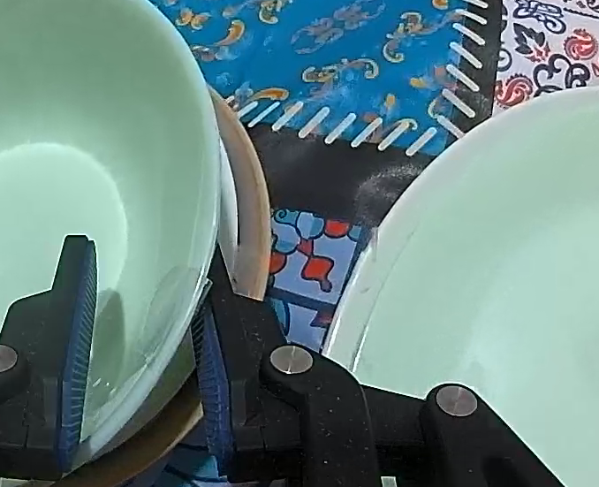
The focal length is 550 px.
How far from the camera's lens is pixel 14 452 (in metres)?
0.06

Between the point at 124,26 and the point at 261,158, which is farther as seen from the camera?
the point at 261,158

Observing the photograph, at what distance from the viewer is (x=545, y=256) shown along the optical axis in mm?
158

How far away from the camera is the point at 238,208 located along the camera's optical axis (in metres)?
0.13

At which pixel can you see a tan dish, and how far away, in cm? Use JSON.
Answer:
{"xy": [252, 219], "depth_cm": 13.3}

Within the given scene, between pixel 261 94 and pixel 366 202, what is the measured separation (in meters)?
0.06

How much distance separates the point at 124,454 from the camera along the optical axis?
0.11 meters

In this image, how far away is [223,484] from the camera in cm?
14.8

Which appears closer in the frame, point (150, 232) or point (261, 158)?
point (150, 232)

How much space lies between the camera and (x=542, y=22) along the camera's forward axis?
191 mm

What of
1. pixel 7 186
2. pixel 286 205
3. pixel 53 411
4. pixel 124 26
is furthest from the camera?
pixel 286 205

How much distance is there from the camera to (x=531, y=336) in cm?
15.4

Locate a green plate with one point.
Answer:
(592, 334)

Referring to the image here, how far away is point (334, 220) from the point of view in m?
0.18

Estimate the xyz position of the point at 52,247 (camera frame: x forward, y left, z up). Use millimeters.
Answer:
(144, 69, -3)

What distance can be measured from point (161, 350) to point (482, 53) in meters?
0.17

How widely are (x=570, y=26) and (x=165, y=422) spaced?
19.9 centimetres

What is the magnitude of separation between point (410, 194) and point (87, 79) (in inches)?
3.77

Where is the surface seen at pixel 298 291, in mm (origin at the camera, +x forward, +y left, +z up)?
(173, 0, -15)
